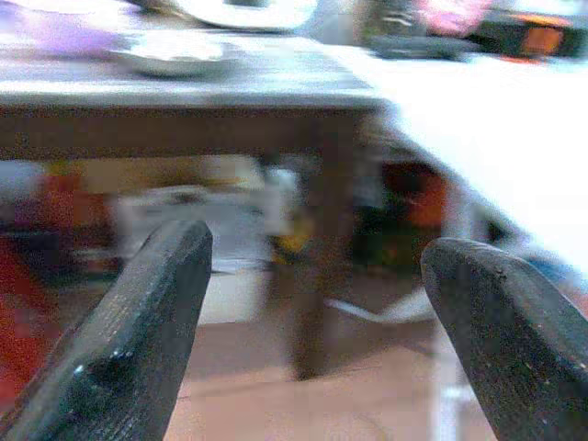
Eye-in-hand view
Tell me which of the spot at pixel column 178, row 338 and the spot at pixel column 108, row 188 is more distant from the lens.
spot at pixel column 108, row 188

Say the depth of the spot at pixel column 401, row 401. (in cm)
88.7

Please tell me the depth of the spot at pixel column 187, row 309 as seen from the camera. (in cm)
8.0

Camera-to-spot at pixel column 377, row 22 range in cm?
92.0

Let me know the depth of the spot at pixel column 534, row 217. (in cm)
33.9

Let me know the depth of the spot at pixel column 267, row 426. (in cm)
82.5

